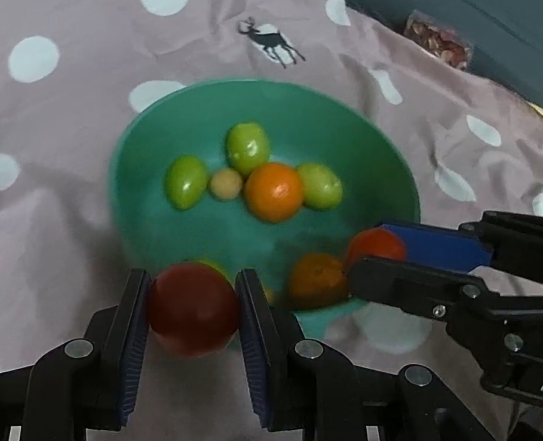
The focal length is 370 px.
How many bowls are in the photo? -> Just one
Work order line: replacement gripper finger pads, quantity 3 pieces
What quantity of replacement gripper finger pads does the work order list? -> The work order lists 3 pieces.
Estimate how far from the lens the round green plastic bowl seen at (138, 147) is. [cm] -> 24.2
Is the pink white-dotted cloth seen at (79, 16) in front of the bright orange citrus fruit seen at (274, 192), as seen from the camera? (yes/no) -> no
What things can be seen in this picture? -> A green bowl holding small round green, yellow and orange items, a dark red round item held by a black gripper, and a patterned cloth underneath.
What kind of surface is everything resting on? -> A pale pinkish cloth with white spots
